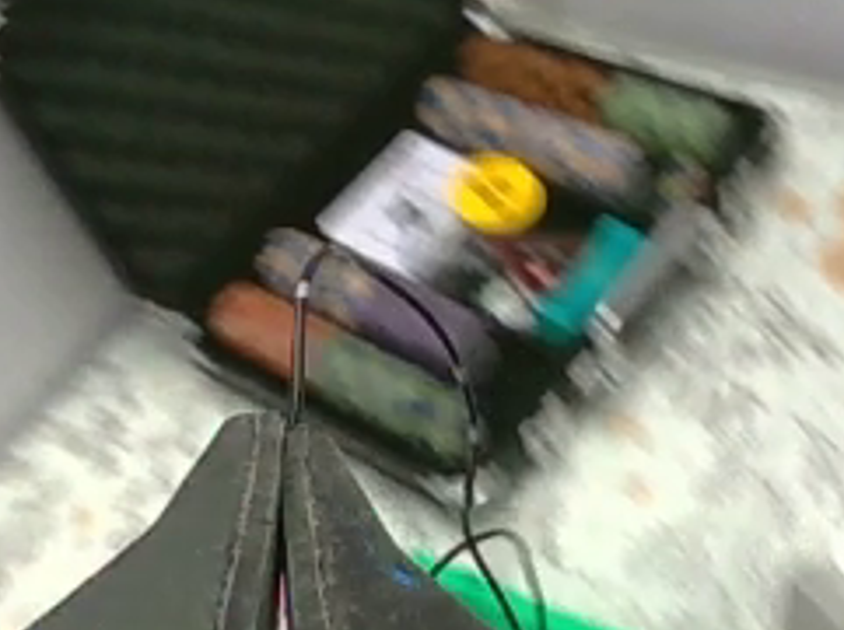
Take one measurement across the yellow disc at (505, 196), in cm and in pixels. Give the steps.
Physical size ≈ 5.1 cm
Endpoints: (453, 196), (544, 196)
Size in pixels = 544 - 453 = 91 px
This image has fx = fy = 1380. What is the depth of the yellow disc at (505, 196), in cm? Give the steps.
Distance from the camera = focal length * physical size / size in pixels = 1380 * 5.1 / 91 = 77.3 cm
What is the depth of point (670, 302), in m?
0.732
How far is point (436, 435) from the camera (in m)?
0.665
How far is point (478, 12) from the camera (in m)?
0.884
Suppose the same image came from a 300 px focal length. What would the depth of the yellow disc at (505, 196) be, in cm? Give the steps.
Distance from the camera = focal length * physical size / size in pixels = 300 * 5.1 / 91 = 16.8 cm
